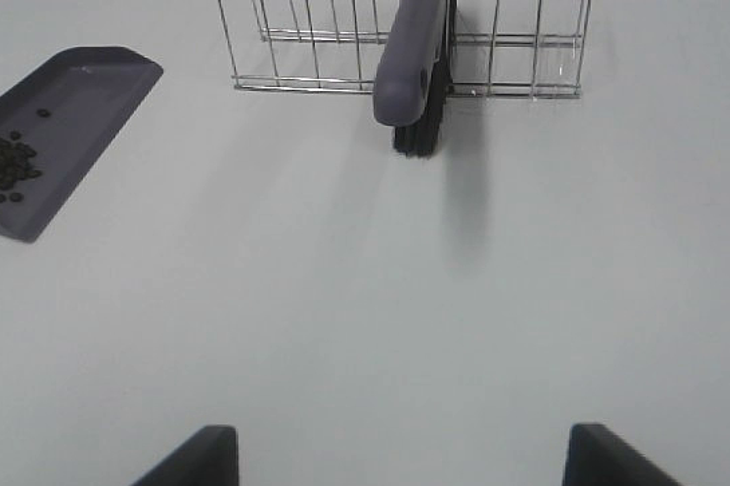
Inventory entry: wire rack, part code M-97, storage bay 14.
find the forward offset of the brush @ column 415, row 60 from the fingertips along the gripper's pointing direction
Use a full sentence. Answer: Measured along the approach axis, the fingertips are short of the brush @ column 415, row 60 by 29.4 centimeters.
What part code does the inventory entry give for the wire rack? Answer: M-97
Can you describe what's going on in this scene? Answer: A pale, mostly bare work surface has a wire rack at the top, with a dark-handled, black-bristled brush resting on it. To the left is a dark grey tray or dustpan with some small dark beans on it. Two dark gripper tips poke in at the bottom edge.
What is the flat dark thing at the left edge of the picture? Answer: A dark grey tray or dustpan
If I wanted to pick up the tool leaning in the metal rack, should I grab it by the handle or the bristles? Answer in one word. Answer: Handle
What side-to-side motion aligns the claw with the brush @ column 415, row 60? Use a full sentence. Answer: With respect to the gripper tips, the lateral displacement of the brush @ column 415, row 60 is 1.5 centimeters right.
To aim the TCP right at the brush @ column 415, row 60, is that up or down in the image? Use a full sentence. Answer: As shown by the wrist cam, the gripper reaches the brush @ column 415, row 60 in aim by moving up.
